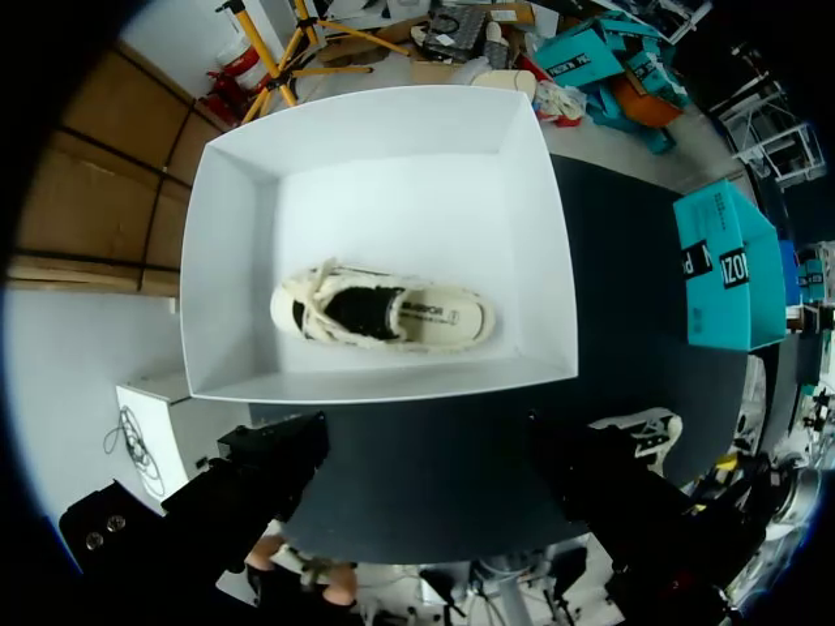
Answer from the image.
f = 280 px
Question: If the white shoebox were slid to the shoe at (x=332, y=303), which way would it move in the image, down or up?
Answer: down

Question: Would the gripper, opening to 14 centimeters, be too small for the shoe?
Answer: no

